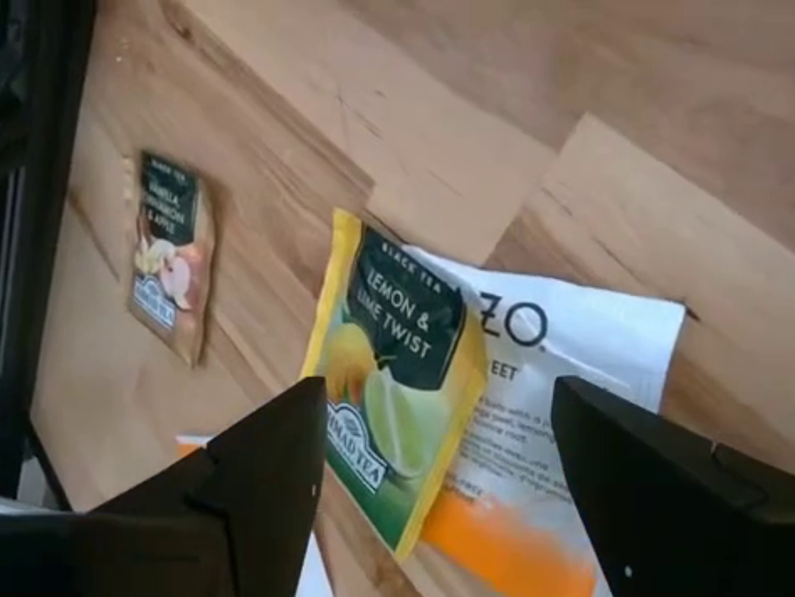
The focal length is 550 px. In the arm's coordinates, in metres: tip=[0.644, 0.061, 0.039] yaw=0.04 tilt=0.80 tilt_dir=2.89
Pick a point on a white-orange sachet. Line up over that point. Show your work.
White-orange sachet: pixel (516, 438)
Spot straight below the gripper: (520, 375)
Offset right in the picture ~ -0.001 m
Offset up in the picture ~ -0.015 m
Picture right, in the arm's axes = (cos(yaw), sin(yaw)) = (cos(0.04), sin(0.04)) = (0.999, 0.040)
Picture up, in the arm's axes = (-sin(yaw), cos(yaw)) = (-0.040, 0.999)
Move = offset right * picture right + offset up * picture up = -0.001 * (0.999, 0.040) + (-0.015) * (-0.040, 0.999) = (0.000, -0.015) m
Target = tip + move = (0.644, 0.061) + (0.000, -0.015) = (0.644, 0.046) m
Length of the move = sqrt(0.000**2 + (-0.015)**2) = 0.015 m
Lined up before the move (within 0.02 m)? 0.015 < 0.02, so yes
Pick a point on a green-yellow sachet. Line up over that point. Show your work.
Green-yellow sachet: pixel (392, 401)
Spot straight below the gripper: (520, 375)
Offset right in the picture ~ -0.035 m
Offset up in the picture ~ -0.013 m
Picture right, in the arm's axes = (cos(yaw), sin(yaw)) = (cos(0.04), sin(0.04)) = (0.999, 0.040)
Picture up, in the arm's axes = (-sin(yaw), cos(yaw)) = (-0.040, 0.999)
Move = offset right * picture right + offset up * picture up = -0.035 * (0.999, 0.040) + (-0.013) * (-0.040, 0.999) = (-0.034, -0.014) m
Target = tip + move = (0.644, 0.061) + (-0.034, -0.014) = (0.610, 0.047) m
Length of the move = sqrt((-0.034)**2 + (-0.014)**2) = 0.037 m
Lined up before the move (within 0.02 m)? 0.037 >= 0.02, so no
